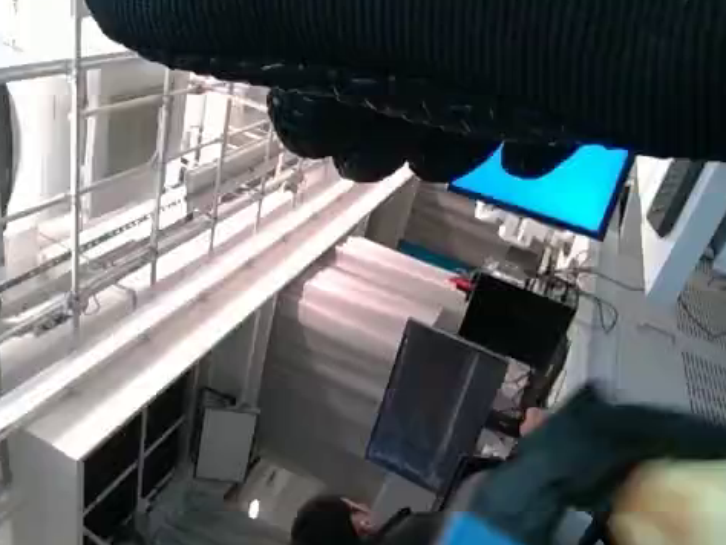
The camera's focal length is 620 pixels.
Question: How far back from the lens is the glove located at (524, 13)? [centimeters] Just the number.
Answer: 5.8

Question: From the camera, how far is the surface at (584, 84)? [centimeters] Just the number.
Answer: 5.9

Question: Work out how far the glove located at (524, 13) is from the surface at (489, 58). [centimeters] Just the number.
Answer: 0.5

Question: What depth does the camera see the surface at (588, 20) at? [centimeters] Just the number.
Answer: 5.6

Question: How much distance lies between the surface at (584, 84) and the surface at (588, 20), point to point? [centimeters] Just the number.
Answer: 0.6

